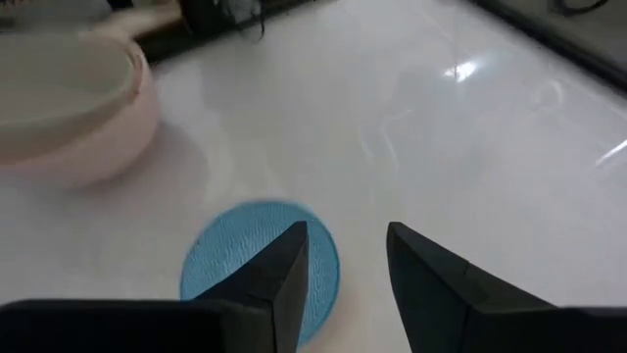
Can you tell how far the spot at pixel column 408, row 51 is from the camera? roughly 0.429m
Tell me: the spot at pixel column 18, row 141 or the spot at pixel column 319, row 259, which is nearer the camera? the spot at pixel column 319, row 259
Of the two, the spot at pixel column 316, row 304 and the spot at pixel column 72, row 61, which is closest to the camera? the spot at pixel column 316, row 304
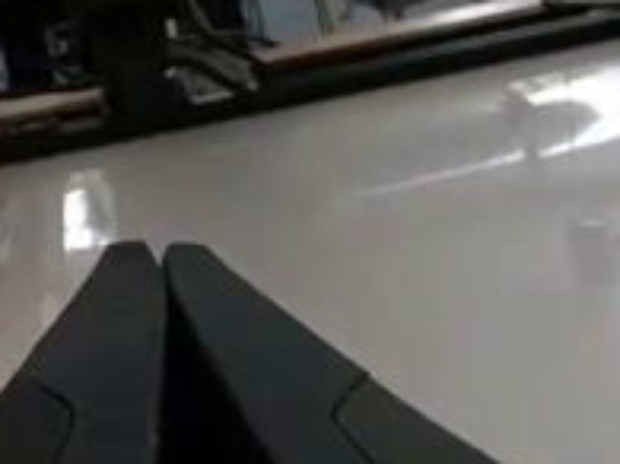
Can you tell how far the spot at pixel column 198, row 236 is from the camera? roughly 0.571m
Tell me: the spot at pixel column 138, row 354 or the spot at pixel column 135, row 52, which is nearer the camera? the spot at pixel column 138, row 354
Of the two, the spot at pixel column 535, row 42 and the spot at pixel column 151, row 389, which is closest to the camera? the spot at pixel column 151, row 389
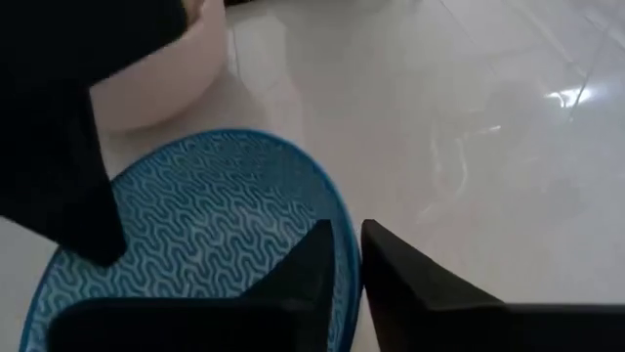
Can you tell how far the spot at pixel column 546, row 282 is from the camera? roughly 0.179m
Tell me: the spot at pixel column 377, row 82 or the spot at pixel column 173, row 292, which is nearer the camera? the spot at pixel column 173, row 292
Of the two, the spot at pixel column 182, row 181 and the spot at pixel column 489, row 237, which is closest to the camera? the spot at pixel column 182, row 181
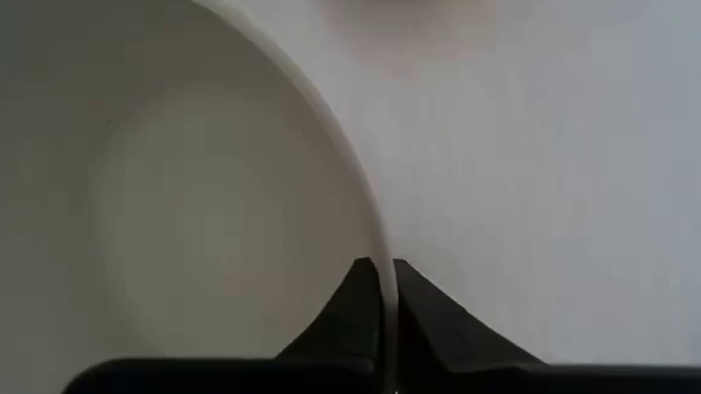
Can you tell how far the spot at pixel column 204, row 86 is from the camera? roughly 0.139m
Tell me: the spot at pixel column 156, row 202 or the spot at pixel column 622, row 151, which is nearer the camera? the spot at pixel column 156, row 202
Of the two, the spot at pixel column 117, row 9 and the spot at pixel column 317, row 48, which is closest to the camera? the spot at pixel column 117, row 9
